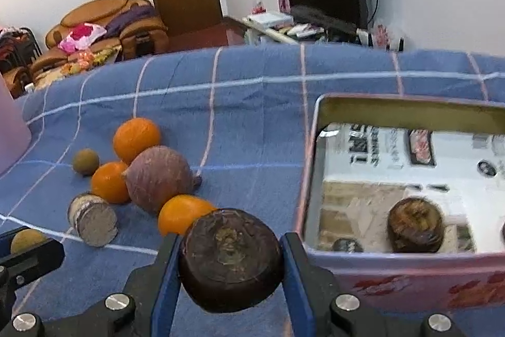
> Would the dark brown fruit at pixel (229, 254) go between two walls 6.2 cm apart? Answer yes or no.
Yes
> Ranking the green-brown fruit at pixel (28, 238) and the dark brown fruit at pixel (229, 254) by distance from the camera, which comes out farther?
green-brown fruit
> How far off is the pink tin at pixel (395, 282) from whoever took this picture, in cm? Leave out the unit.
12.2
